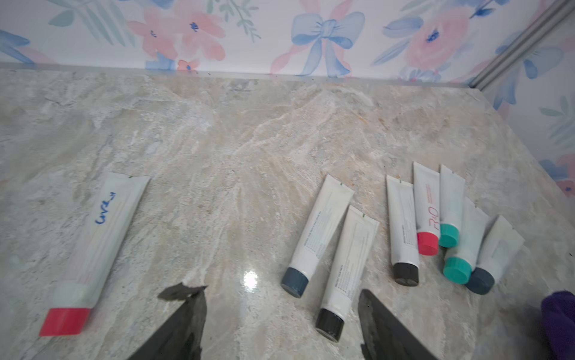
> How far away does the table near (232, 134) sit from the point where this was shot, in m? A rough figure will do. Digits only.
0.32
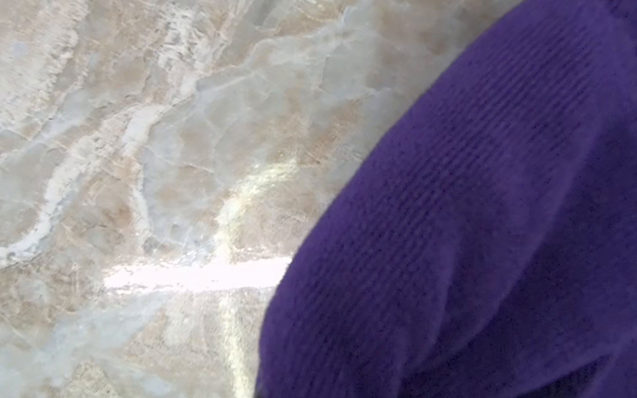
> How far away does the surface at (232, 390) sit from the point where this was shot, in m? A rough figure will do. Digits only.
0.19
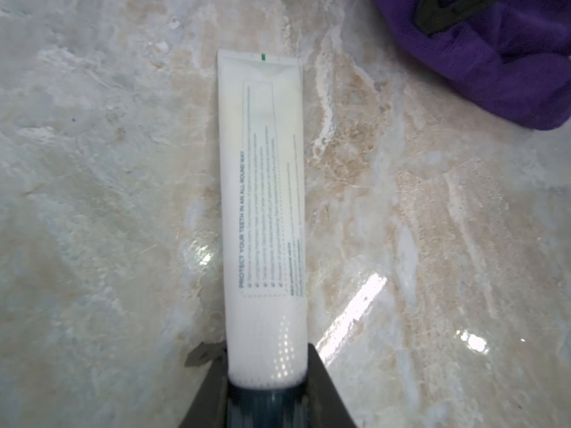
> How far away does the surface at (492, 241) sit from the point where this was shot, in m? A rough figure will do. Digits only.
0.15
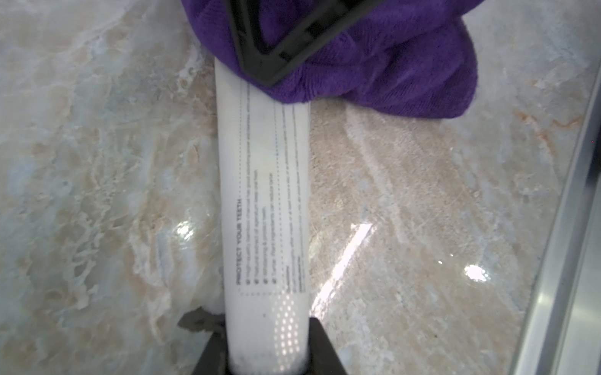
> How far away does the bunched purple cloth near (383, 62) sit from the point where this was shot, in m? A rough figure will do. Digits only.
0.12
